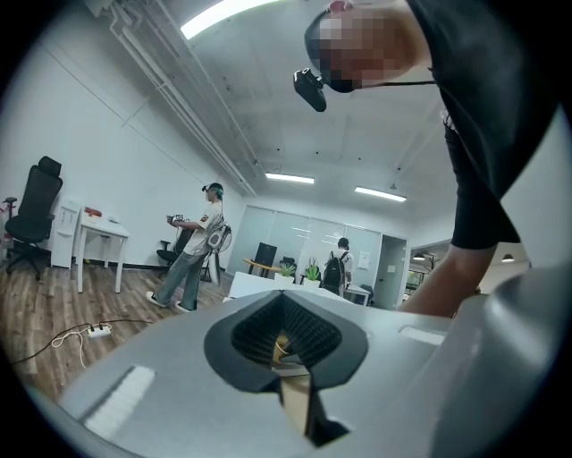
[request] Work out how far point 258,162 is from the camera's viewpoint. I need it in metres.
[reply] 3.07
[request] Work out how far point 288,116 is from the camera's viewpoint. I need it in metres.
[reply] 2.52
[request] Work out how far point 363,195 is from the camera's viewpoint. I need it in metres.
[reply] 4.10
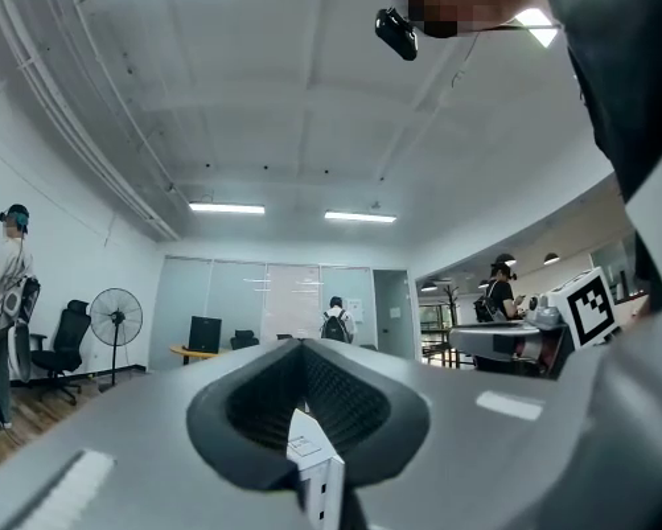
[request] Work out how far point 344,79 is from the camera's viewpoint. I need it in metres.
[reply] 1.91
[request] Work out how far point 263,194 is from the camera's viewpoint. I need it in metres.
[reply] 3.93
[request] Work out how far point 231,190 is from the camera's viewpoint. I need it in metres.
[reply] 3.67
